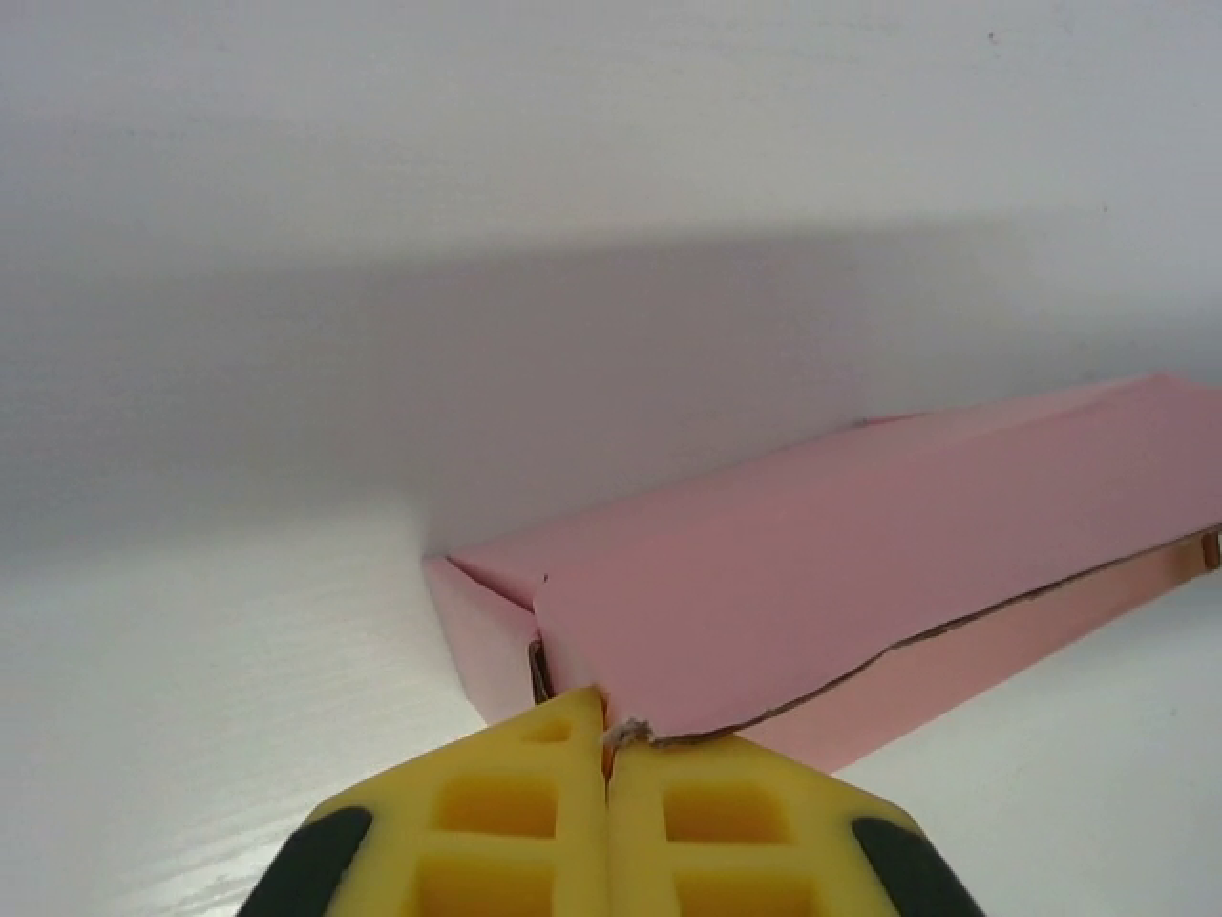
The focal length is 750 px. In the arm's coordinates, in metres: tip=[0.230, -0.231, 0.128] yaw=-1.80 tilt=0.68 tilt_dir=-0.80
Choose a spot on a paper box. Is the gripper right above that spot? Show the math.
Paper box: pixel (812, 597)
Where the gripper would land: (488, 654)
Offset right in the picture ≈ 0.026 m
Offset up in the picture ≈ 0.016 m
Picture right, in the arm's axes = (cos(yaw), sin(yaw)) = (cos(-1.80), sin(-1.80)) = (-0.227, -0.974)
Picture up, in the arm's axes = (-sin(yaw), cos(yaw)) = (0.974, -0.227)
Move = offset right × picture right + offset up × picture up = 0.026 × (-0.227, -0.974) + 0.016 × (0.974, -0.227) = (0.010, -0.029) m
New position = tip + move = (0.230, -0.231) + (0.010, -0.029) = (0.240, -0.260) m
Distance to move = √(0.010² + (-0.029)²) = 0.031 m
Lined up (within 0.02 m)? 0.031 ≥ 0.02, so no
